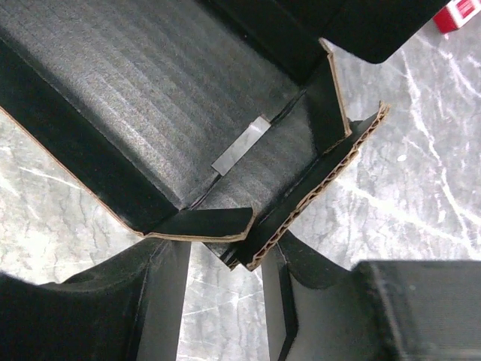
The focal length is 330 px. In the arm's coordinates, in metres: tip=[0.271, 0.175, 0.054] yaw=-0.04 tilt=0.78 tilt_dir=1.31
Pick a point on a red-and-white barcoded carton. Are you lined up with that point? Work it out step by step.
Red-and-white barcoded carton: at (452, 18)
Where the gripper would land if lowered straight down: (226, 219)
Offset right in the picture ≈ 0.145 m
Offset up in the picture ≈ 0.111 m
Picture right, in the arm's axes = (cos(yaw), sin(yaw)) = (cos(-0.04), sin(-0.04)) = (0.999, -0.040)
Picture up, in the arm's axes = (-sin(yaw), cos(yaw)) = (0.040, 0.999)
Move = offset right · picture right + offset up · picture up = 0.145 · (0.999, -0.040) + 0.111 · (0.040, 0.999) = (0.149, 0.105) m
Goal = tip + move = (0.271, 0.175) + (0.149, 0.105) = (0.420, 0.280) m
Length of the move = √(0.149² + 0.105²) = 0.182 m
Lined up (within 0.02 m)? 0.182 ≥ 0.02, so no
